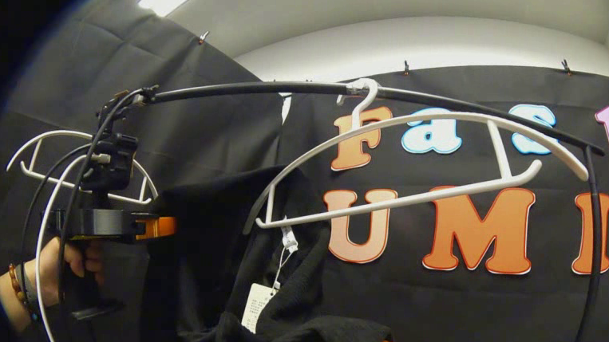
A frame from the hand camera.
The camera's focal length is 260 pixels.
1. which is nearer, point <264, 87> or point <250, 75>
point <264, 87>
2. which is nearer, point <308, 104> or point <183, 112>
point <183, 112>
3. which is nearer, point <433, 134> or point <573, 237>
point <573, 237>
